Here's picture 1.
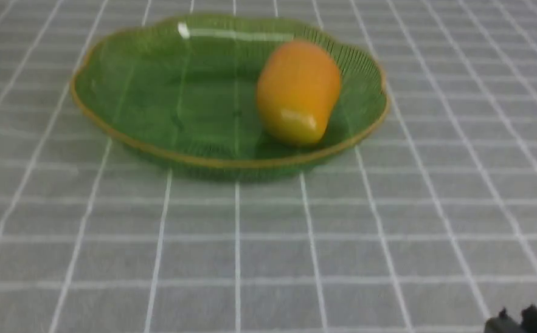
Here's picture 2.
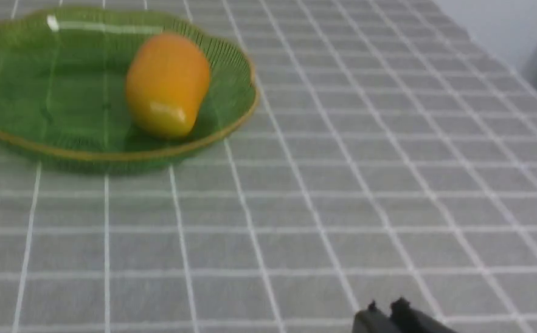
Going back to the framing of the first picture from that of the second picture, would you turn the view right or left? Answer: Left.
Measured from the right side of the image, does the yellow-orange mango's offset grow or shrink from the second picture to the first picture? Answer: Shrink.
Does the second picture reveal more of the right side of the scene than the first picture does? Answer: Yes.
